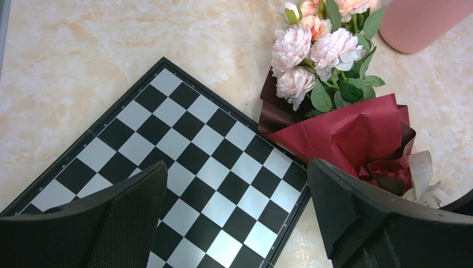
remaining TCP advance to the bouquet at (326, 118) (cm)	13.8
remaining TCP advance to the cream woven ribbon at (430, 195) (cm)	6.4
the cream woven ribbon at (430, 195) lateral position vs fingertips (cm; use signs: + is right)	25.9
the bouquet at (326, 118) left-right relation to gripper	right
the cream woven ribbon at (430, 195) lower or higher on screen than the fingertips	lower
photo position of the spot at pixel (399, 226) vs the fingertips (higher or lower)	lower
